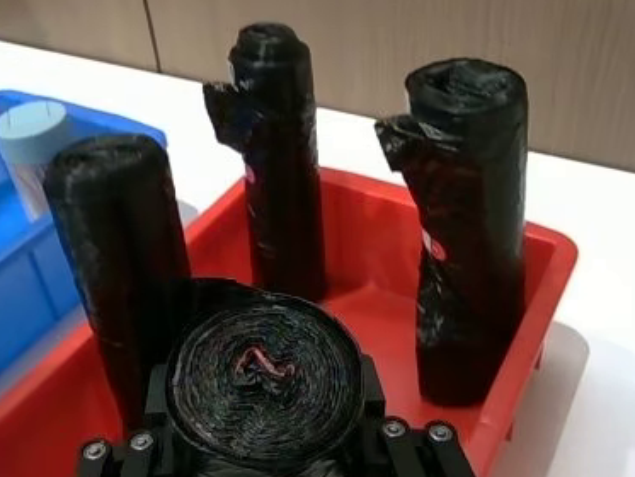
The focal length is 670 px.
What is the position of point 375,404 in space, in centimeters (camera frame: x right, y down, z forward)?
(1.2, 3.5, 14.8)

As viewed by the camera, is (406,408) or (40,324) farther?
(40,324)

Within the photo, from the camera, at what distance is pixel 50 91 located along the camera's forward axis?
641 millimetres

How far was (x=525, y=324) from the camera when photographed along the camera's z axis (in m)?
0.287

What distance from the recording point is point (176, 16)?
598 millimetres

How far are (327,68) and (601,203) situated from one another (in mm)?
233

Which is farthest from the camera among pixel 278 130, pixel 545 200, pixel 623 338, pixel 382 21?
pixel 382 21

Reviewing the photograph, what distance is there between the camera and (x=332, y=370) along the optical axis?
0.142 m

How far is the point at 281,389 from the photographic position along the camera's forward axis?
13.8cm

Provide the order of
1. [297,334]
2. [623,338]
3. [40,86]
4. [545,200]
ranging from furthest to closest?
[40,86] → [545,200] → [623,338] → [297,334]

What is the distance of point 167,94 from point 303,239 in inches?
12.54

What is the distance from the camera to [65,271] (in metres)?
0.383

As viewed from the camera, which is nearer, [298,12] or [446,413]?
[446,413]

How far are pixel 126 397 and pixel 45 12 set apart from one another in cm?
55.3

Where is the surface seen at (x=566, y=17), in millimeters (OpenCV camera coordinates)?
(161, -144, 442)

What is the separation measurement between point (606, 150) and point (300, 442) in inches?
16.59

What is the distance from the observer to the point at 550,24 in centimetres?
44.9

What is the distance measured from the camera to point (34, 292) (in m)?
0.365

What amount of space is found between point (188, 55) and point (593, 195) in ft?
1.220

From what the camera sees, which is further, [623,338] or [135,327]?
[623,338]

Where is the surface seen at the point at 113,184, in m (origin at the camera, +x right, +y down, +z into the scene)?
(-0.069, -0.018, 0.221)

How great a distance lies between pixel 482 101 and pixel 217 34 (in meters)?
0.401

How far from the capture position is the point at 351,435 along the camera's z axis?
0.439 ft
